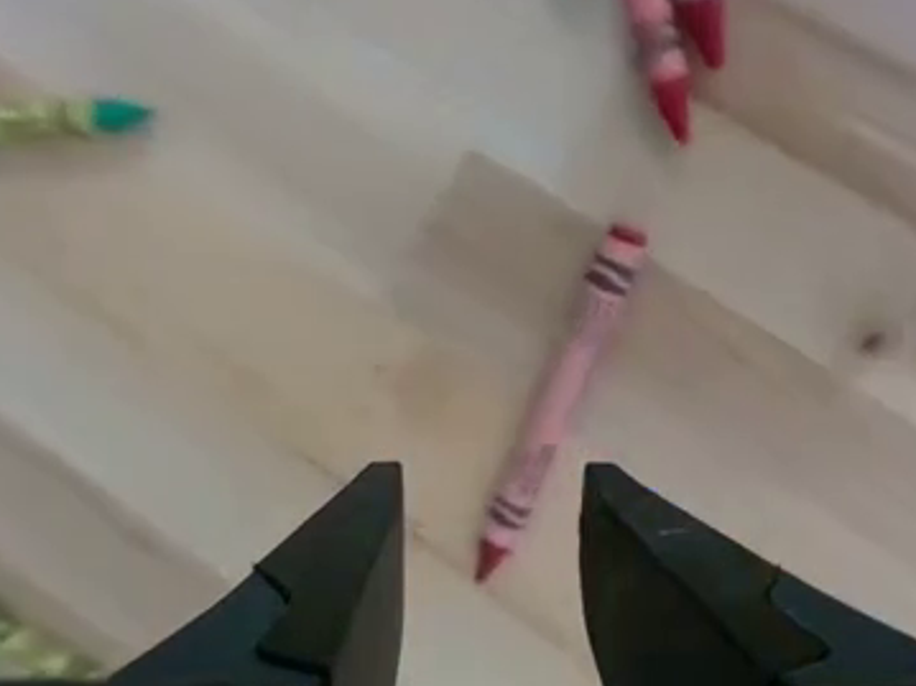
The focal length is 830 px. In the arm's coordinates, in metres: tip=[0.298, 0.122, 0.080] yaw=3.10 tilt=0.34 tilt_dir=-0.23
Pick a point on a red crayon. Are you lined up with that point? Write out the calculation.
Red crayon: pixel (618, 261)
Going straight down, the gripper lands at: (602, 349)
Offset right in the image ≈ 0.002 m
Offset up in the image ≈ 0.020 m
Image right, in the arm's axes = (cos(yaw), sin(yaw)) = (cos(3.10), sin(3.10)) = (-0.999, 0.042)
Image up, in the arm's axes = (-sin(yaw), cos(yaw)) = (-0.042, -0.999)
Move = offset right · image right + offset up · image up = 0.002 · (-0.999, 0.042) + 0.020 · (-0.042, -0.999) = (-0.003, -0.020) m
Target = tip + move = (0.298, 0.122) + (-0.003, -0.020) = (0.295, 0.102) m
Distance to move = √((-0.003)² + (-0.020)²) = 0.02022 m
Lined up (within 0.02 m)? 0.02022 ≥ 0.02, so no
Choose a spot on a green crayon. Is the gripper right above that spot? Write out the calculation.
Green crayon: pixel (34, 121)
Going straight down, the gripper lands at: (602, 349)
Offset right in the image ≈ -0.141 m
Offset up in the image ≈ 0.048 m
Image right, in the arm's axes = (cos(yaw), sin(yaw)) = (cos(3.10), sin(3.10)) = (-0.999, 0.042)
Image up, in the arm's axes = (-sin(yaw), cos(yaw)) = (-0.042, -0.999)
Move = offset right · image right + offset up · image up = -0.141 · (-0.999, 0.042) + 0.048 · (-0.042, -0.999) = (0.139, -0.054) m
Target = tip + move = (0.298, 0.122) + (0.139, -0.054) = (0.437, 0.068) m
Distance to move = √(0.139² + (-0.054)²) = 0.149 m
Lined up (within 0.02 m)? 0.149 ≥ 0.02, so no
